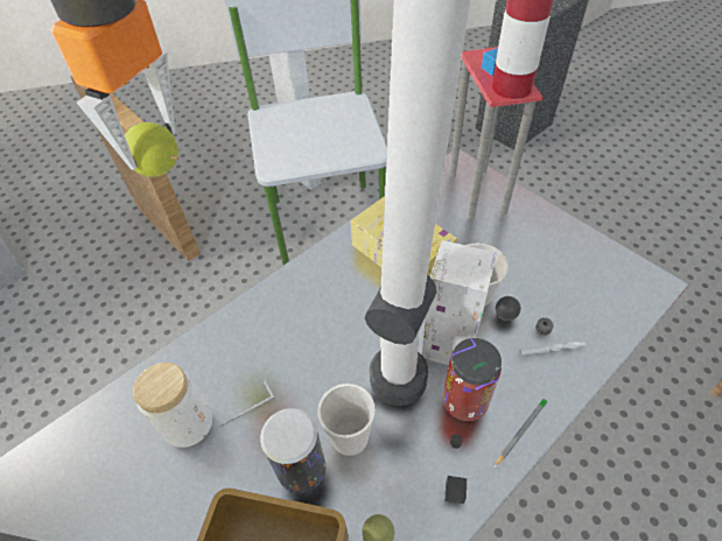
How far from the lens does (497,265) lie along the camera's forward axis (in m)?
0.838

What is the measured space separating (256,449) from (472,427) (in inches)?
11.90

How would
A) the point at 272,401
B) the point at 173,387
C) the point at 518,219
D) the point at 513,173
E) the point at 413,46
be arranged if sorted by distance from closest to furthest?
the point at 413,46
the point at 173,387
the point at 272,401
the point at 513,173
the point at 518,219

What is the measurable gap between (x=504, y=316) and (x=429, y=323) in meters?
0.160

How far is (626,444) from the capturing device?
1.544 m

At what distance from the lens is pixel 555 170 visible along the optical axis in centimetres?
231.5

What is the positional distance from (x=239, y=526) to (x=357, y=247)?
48.1 centimetres

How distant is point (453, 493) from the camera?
65.1cm

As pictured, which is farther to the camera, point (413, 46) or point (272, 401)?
point (272, 401)

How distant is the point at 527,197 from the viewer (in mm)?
1011

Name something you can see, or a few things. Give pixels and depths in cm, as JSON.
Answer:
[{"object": "jar", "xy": [173, 405], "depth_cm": 64.1}, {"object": "cup", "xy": [347, 417], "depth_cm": 73.1}, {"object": "box", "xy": [456, 299], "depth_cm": 66.0}, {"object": "pencil", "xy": [521, 431], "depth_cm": 71.4}]

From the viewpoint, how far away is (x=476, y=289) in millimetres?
632

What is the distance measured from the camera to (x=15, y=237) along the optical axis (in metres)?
2.182

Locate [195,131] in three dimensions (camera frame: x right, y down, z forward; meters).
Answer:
(-0.810, -0.684, 2.592)

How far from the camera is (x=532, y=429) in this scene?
28.48 inches

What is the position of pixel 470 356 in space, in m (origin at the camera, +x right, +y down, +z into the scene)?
(0.139, 0.108, 0.660)

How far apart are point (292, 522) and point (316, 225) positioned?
1585 millimetres
